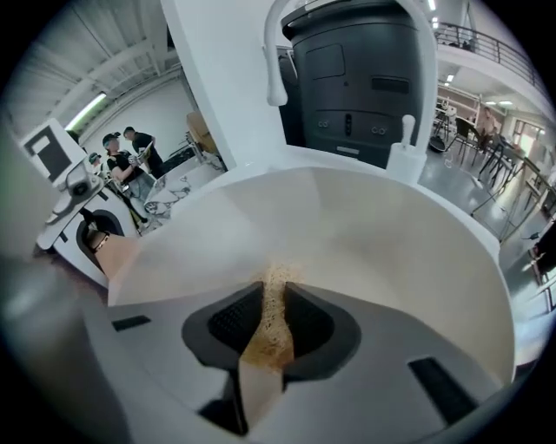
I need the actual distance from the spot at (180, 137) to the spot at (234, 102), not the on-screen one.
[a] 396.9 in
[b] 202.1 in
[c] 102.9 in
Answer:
c
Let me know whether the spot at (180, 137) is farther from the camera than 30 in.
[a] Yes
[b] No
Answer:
a
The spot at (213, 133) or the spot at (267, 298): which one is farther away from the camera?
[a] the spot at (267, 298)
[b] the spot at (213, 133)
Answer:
b
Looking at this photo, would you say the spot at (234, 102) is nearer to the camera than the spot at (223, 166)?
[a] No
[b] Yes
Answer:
b
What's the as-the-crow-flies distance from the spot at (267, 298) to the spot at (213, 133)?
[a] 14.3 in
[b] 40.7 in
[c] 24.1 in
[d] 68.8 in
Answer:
c
